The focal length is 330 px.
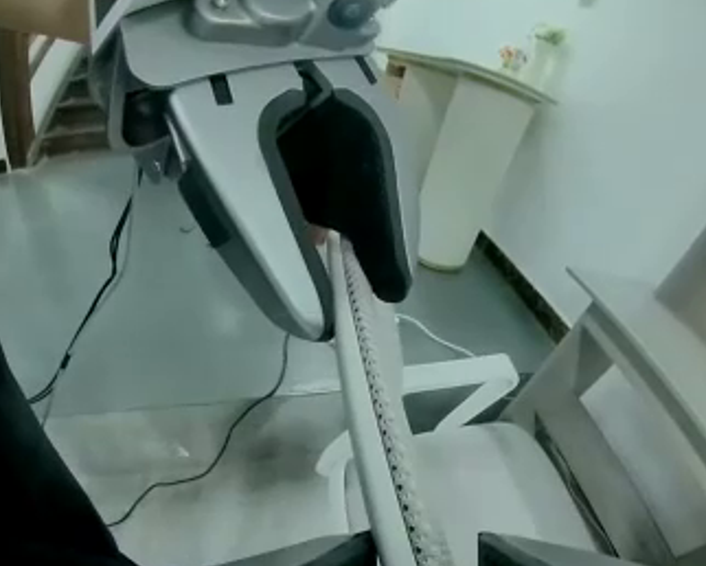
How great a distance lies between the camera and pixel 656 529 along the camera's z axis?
0.472 m

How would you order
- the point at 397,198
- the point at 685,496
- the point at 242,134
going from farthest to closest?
the point at 685,496, the point at 397,198, the point at 242,134

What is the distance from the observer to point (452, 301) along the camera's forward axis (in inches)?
46.88

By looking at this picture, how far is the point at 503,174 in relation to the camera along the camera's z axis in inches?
46.77

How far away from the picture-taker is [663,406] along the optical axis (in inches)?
15.07

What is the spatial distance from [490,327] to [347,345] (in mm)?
1093

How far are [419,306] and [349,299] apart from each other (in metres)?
1.020

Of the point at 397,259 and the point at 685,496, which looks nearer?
the point at 397,259

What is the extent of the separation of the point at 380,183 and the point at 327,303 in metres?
0.063

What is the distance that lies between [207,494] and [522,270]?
4.600ft

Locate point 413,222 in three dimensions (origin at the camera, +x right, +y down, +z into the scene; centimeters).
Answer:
(2.8, -2.9, 15.8)

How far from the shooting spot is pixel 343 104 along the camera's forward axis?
139mm

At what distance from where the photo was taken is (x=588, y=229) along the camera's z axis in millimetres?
1006

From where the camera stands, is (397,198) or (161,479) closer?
(397,198)

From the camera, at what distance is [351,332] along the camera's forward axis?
4.96 inches

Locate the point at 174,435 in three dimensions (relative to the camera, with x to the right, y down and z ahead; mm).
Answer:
(-455, 342, 735)

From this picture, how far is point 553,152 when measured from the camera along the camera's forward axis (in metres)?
1.182

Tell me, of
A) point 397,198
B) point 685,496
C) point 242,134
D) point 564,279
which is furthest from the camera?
point 564,279

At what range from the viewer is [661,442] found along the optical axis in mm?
570

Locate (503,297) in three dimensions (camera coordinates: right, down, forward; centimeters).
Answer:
(60.8, 3.8, 127.3)

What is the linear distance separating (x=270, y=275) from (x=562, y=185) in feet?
4.465

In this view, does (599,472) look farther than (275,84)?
Yes

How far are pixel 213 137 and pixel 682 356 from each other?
0.770 metres
